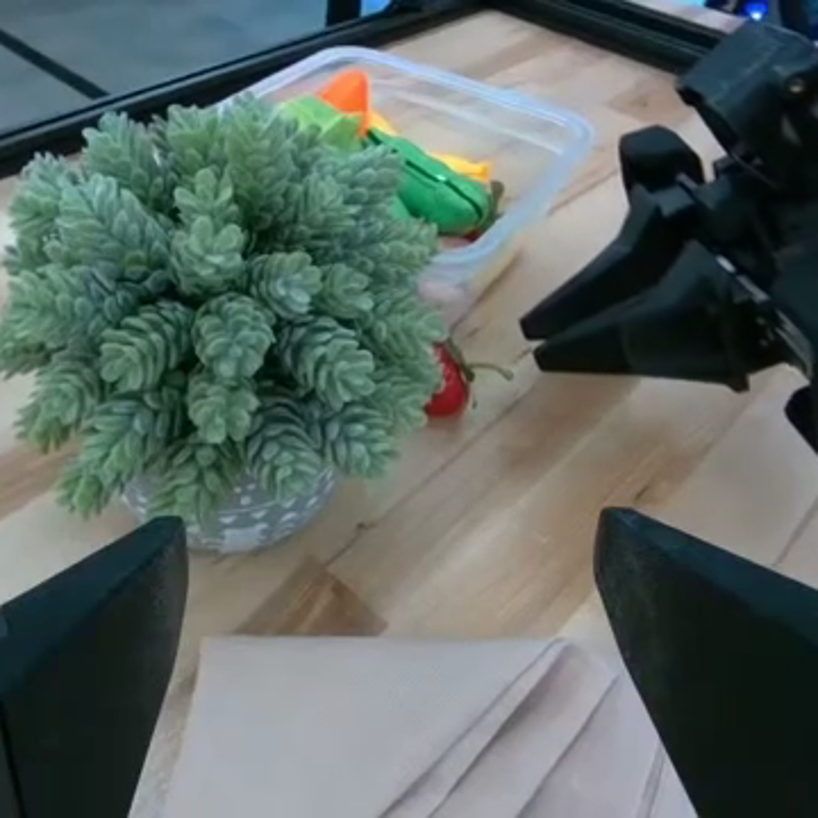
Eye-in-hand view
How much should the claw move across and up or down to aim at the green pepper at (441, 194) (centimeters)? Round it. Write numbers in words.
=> five centimetres right, three centimetres up
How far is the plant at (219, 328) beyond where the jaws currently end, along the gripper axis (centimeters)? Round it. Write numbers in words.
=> nine centimetres
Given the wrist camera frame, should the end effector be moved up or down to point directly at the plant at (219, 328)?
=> up
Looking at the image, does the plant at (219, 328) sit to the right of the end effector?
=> no
